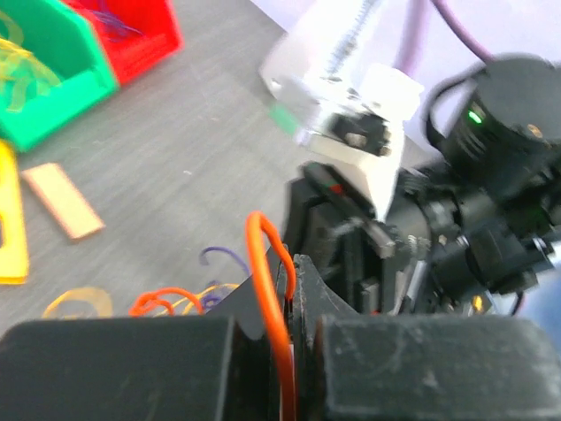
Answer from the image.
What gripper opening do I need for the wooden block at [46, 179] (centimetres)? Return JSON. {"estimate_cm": 2.8}
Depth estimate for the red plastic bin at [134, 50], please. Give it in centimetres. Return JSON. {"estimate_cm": 40.9}
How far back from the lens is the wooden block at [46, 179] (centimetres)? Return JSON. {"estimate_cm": 32.7}
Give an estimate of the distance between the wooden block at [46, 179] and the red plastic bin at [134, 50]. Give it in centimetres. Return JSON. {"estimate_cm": 17.2}
